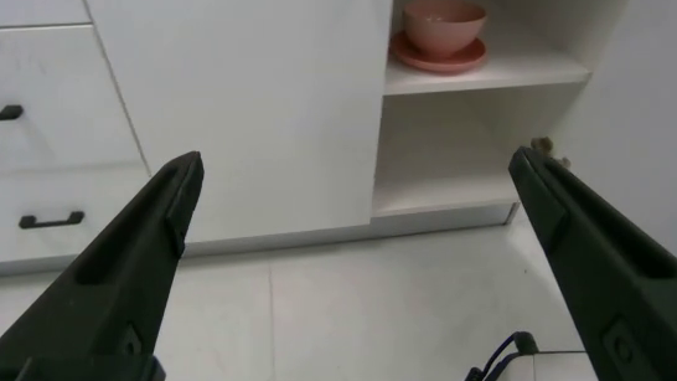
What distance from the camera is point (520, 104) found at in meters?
0.89

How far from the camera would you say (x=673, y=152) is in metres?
0.59

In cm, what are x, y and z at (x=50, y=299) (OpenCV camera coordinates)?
(-5.3, 2.0, 7.4)

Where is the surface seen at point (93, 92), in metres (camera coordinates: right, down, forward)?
(-0.344, -0.138, 0.561)

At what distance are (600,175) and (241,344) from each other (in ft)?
2.31

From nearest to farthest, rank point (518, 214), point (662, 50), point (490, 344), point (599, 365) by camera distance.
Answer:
point (599, 365)
point (662, 50)
point (490, 344)
point (518, 214)

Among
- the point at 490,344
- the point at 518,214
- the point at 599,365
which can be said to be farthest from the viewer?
the point at 518,214

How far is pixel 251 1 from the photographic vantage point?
1.713 ft

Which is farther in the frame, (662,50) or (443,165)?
(443,165)

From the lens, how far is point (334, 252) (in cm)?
88.8

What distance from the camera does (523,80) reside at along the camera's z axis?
0.69 m

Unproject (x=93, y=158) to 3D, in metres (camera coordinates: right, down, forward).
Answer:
(-0.384, -0.051, 0.628)

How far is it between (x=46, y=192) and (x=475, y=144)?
2.884 ft

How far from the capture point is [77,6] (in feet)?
1.61

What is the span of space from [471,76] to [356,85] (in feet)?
0.67

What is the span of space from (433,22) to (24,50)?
58.5cm

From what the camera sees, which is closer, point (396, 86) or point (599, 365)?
point (599, 365)

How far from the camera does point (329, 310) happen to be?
2.593 feet

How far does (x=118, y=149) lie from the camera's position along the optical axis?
0.62 metres

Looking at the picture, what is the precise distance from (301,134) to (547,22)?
532mm

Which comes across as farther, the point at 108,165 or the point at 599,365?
the point at 108,165

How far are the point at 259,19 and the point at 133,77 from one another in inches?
7.66

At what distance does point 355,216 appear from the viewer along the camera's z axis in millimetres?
804
